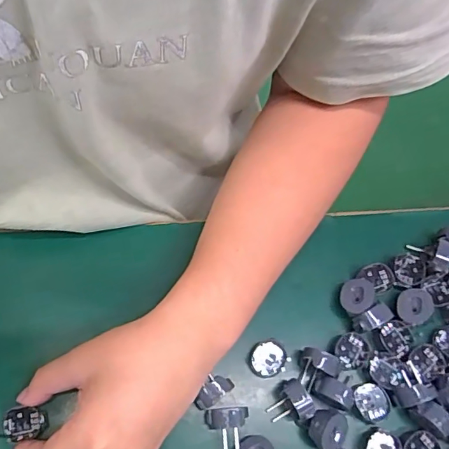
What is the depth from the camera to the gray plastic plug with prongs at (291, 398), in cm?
34.3
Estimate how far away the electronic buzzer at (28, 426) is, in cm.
33.4
